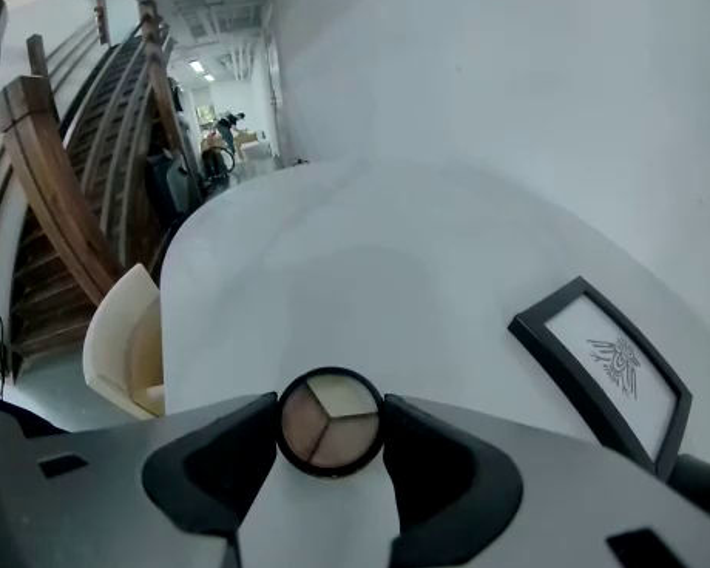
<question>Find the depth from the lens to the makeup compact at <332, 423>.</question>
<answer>~8.9 cm</answer>
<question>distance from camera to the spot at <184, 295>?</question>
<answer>~18.0 cm</answer>
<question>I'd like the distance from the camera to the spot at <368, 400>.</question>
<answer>~9.5 cm</answer>
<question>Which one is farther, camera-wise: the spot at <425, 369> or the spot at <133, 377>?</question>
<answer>the spot at <133, 377></answer>
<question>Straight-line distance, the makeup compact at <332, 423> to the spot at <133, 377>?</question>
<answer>~35.9 cm</answer>
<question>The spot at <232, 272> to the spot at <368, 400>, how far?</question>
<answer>~17.6 cm</answer>
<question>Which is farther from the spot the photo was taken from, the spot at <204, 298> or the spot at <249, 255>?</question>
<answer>the spot at <249, 255></answer>
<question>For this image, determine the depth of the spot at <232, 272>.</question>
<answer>~20.5 cm</answer>
